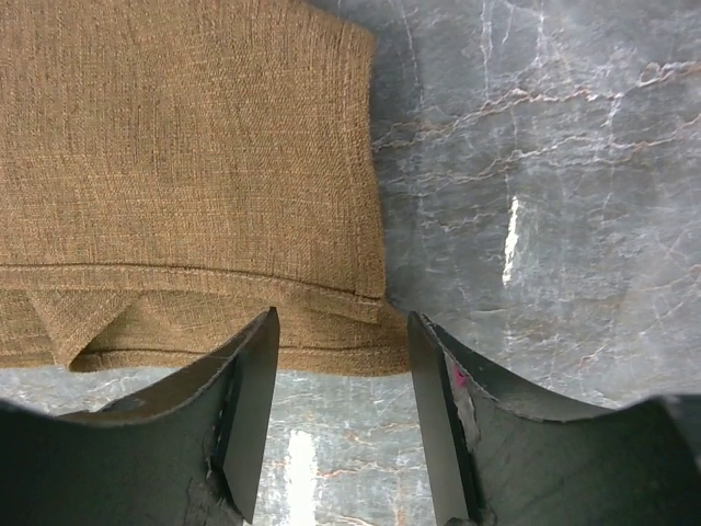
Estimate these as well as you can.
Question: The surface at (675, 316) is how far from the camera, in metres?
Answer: It's roughly 0.146 m from the lens.

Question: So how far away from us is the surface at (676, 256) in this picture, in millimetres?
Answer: I'd estimate 141 mm.

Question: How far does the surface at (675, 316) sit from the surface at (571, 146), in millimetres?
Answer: Straight line: 70 mm.

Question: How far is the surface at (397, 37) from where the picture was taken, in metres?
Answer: It's 0.142 m away.

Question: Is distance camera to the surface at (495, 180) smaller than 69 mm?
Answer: No.

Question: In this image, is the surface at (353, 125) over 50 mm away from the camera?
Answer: Yes.

